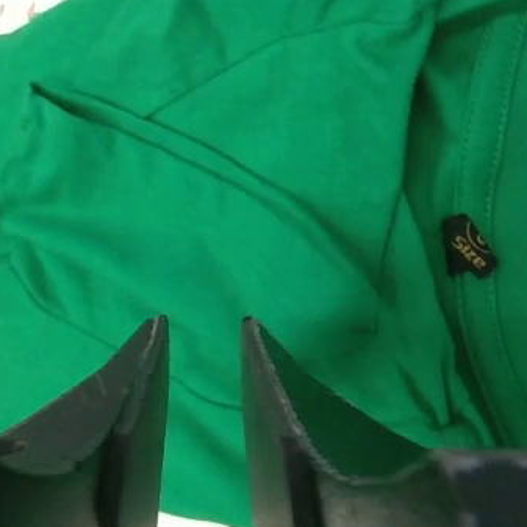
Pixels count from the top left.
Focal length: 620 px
Horizontal side of the fingertips where the green t-shirt at (243, 130) appears: right
The gripper backs away from the small dark tag by moving to the left.
Along the image's vertical axis, the green t-shirt at (243, 130) is displaced from the small dark tag in this direction: up.
